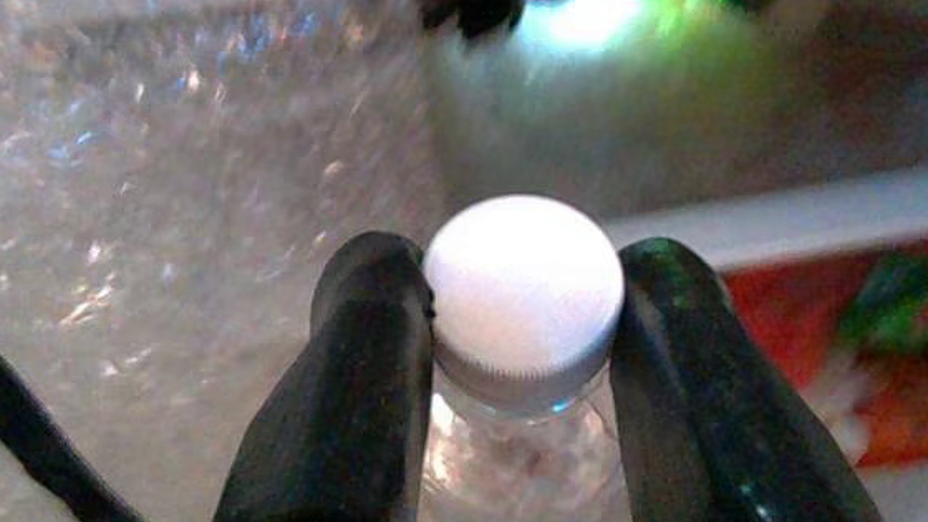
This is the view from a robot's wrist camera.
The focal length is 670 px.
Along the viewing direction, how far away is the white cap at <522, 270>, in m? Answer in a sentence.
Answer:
Seen from the camera, the white cap at <522, 270> lies at a depth of 0.092 m.
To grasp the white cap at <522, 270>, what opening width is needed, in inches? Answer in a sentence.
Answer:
The span of the white cap at <522, 270> from edge to edge is 1.0 in.
